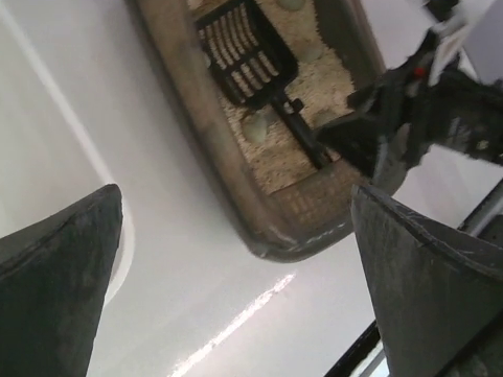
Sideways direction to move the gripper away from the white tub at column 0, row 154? right
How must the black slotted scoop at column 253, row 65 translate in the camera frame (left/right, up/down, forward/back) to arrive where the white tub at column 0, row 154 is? 22.1 cm left / 9.8 cm down / 11.8 cm back
